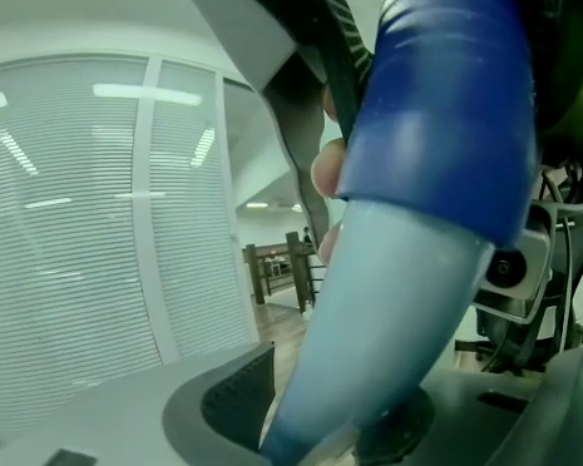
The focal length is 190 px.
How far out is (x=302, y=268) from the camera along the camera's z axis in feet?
9.81

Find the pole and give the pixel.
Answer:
(410, 242)

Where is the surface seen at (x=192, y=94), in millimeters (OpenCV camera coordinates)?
(-643, -922, 1021)

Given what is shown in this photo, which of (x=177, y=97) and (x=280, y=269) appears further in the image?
(x=280, y=269)

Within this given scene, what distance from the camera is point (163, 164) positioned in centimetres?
87.2

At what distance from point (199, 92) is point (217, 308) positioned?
4.569ft

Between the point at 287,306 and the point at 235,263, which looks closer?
the point at 235,263

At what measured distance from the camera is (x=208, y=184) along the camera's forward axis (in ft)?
3.37

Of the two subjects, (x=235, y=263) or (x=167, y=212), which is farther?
(x=235, y=263)

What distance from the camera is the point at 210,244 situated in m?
0.97

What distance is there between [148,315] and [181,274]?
0.822 ft

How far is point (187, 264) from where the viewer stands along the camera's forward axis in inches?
34.59

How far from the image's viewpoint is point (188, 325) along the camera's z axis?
2.678 feet

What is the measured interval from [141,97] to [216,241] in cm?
98.3

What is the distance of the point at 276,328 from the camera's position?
2525 mm

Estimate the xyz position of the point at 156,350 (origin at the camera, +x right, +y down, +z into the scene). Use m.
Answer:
(-0.654, 0.551, 0.691)

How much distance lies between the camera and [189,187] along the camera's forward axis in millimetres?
952

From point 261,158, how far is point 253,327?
3035 mm
